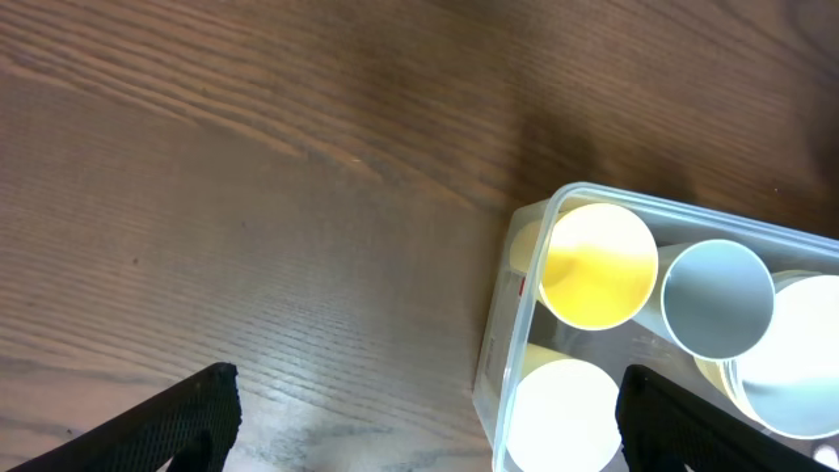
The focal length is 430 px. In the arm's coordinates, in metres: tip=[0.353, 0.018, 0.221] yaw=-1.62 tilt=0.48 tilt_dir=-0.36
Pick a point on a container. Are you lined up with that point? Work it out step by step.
Container: at (791, 249)
Where the gripper would land: (374, 279)
Gap right in the picture ≈ 0.262 m
Gap up in the picture ≈ 0.026 m
Picture right, in the arm's axes = (cos(yaw), sin(yaw)) = (cos(-1.62), sin(-1.62)) = (-0.049, -0.999)
Picture up, in the arm's axes = (-sin(yaw), cos(yaw)) = (0.999, -0.049)
Move = gap right · picture right + gap up · picture up = 0.262 · (-0.049, -0.999) + 0.026 · (0.999, -0.049) = (0.013, -0.263) m
Target = tip + move = (0.353, 0.018) + (0.013, -0.263) = (0.366, -0.245) m
Distance to move = √(0.013² + (-0.263)²) = 0.263 m
Lined up (within 0.02 m)? 0.263 ≥ 0.02, so no
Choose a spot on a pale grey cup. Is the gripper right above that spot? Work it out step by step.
Pale grey cup: at (709, 308)
Where the gripper would land: (374, 279)
Gap right in the picture ≈ 0.230 m
Gap up in the picture ≈ -0.017 m
Picture right, in the arm's axes = (cos(yaw), sin(yaw)) = (cos(-1.62), sin(-1.62)) = (-0.049, -0.999)
Picture up, in the arm's axes = (-sin(yaw), cos(yaw)) = (0.999, -0.049)
Move = gap right · picture right + gap up · picture up = 0.230 · (-0.049, -0.999) + (-0.017) · (0.999, -0.049) = (-0.028, -0.229) m
Target = tip + move = (0.353, 0.018) + (-0.028, -0.229) = (0.325, -0.211) m
Distance to move = √((-0.028)² + (-0.229)²) = 0.231 m
Lined up (within 0.02 m)? 0.231 ≥ 0.02, so no
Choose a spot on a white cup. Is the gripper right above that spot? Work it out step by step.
White cup: at (564, 438)
Where the gripper would land: (374, 279)
Gap right in the picture ≈ 0.109 m
Gap up in the picture ≈ -0.087 m
Picture right, in the arm's axes = (cos(yaw), sin(yaw)) = (cos(-1.62), sin(-1.62)) = (-0.049, -0.999)
Picture up, in the arm's axes = (-sin(yaw), cos(yaw)) = (0.999, -0.049)
Move = gap right · picture right + gap up · picture up = 0.109 · (-0.049, -0.999) + (-0.087) · (0.999, -0.049) = (-0.092, -0.105) m
Target = tip + move = (0.353, 0.018) + (-0.092, -0.105) = (0.261, -0.087) m
Distance to move = √((-0.092)² + (-0.105)²) = 0.140 m
Lined up (within 0.02 m)? 0.140 ≥ 0.02, so no
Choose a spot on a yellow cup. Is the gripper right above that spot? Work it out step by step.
Yellow cup: at (601, 261)
Where the gripper would land: (374, 279)
Gap right in the picture ≈ 0.158 m
Gap up in the picture ≈ 0.016 m
Picture right, in the arm's axes = (cos(yaw), sin(yaw)) = (cos(-1.62), sin(-1.62)) = (-0.049, -0.999)
Picture up, in the arm's axes = (-sin(yaw), cos(yaw)) = (0.999, -0.049)
Move = gap right · picture right + gap up · picture up = 0.158 · (-0.049, -0.999) + 0.016 · (0.999, -0.049) = (0.008, -0.159) m
Target = tip + move = (0.353, 0.018) + (0.008, -0.159) = (0.361, -0.141) m
Distance to move = √(0.008² + (-0.159)²) = 0.159 m
Lined up (within 0.02 m)? 0.159 ≥ 0.02, so no
